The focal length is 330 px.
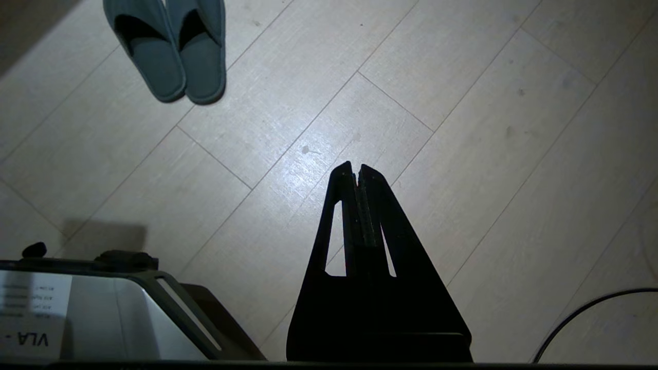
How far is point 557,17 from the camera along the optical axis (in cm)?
67.5

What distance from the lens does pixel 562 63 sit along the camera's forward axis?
0.667 metres

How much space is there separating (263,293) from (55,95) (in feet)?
1.825

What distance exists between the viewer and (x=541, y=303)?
2.011 ft

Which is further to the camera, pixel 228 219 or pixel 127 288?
pixel 228 219

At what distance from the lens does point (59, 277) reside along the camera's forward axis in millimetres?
362

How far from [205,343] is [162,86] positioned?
0.489 meters

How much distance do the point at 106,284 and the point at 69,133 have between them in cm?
42.4

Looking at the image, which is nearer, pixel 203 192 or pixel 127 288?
pixel 127 288

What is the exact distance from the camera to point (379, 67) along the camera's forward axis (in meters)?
0.662

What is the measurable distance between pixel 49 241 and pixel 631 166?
1.120 metres

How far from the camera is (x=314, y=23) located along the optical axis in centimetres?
67.0

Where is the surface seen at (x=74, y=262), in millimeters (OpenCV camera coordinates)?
(-305, 90, 392)

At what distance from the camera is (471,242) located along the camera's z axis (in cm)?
62.2

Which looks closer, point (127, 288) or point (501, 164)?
point (127, 288)

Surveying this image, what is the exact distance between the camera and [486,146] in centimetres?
64.5

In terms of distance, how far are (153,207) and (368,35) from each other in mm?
537

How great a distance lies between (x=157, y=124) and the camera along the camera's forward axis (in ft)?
2.092

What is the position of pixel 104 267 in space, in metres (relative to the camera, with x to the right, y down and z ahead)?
(-0.267, 0.095, 0.391)

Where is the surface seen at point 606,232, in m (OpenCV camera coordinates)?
(0.532, 0.086, 0.629)

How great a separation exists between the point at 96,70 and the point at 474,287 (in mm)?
836
